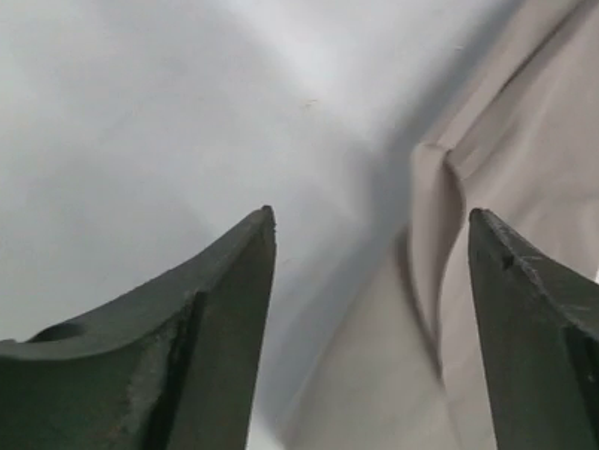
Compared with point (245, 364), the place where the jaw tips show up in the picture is higher.
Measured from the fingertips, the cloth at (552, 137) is 98 millimeters away.
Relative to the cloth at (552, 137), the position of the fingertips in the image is lower.
